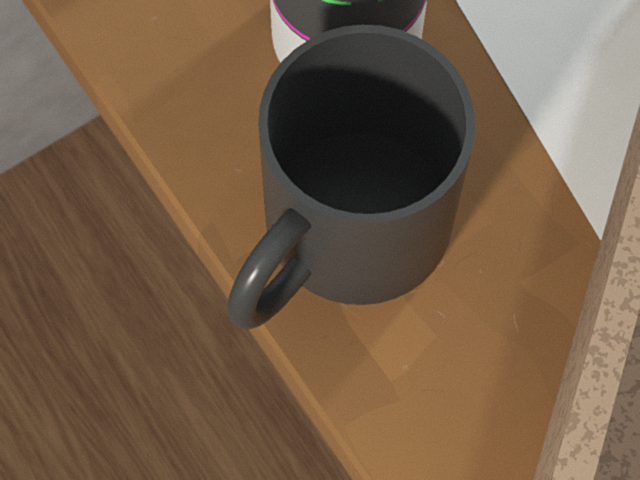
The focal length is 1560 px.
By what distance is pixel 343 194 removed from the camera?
0.60 meters

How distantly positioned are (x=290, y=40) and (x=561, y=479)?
20.1cm

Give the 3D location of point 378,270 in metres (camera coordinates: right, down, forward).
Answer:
(0.021, 0.011, 0.549)

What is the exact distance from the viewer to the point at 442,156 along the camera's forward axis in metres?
0.58

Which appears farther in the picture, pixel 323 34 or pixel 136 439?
pixel 136 439

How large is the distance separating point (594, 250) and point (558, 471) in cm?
13.0

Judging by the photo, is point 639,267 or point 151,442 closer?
point 639,267

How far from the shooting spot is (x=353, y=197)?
596mm

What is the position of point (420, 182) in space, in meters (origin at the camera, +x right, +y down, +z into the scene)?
(0.039, -0.022, 0.598)

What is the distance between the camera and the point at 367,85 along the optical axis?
565 millimetres

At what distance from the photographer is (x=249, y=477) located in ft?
4.83

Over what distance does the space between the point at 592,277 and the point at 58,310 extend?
101.5cm

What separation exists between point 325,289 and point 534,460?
0.322ft

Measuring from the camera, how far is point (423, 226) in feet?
1.72

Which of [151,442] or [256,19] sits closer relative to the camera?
[256,19]

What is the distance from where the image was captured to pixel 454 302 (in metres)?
0.59

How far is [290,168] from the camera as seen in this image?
600mm
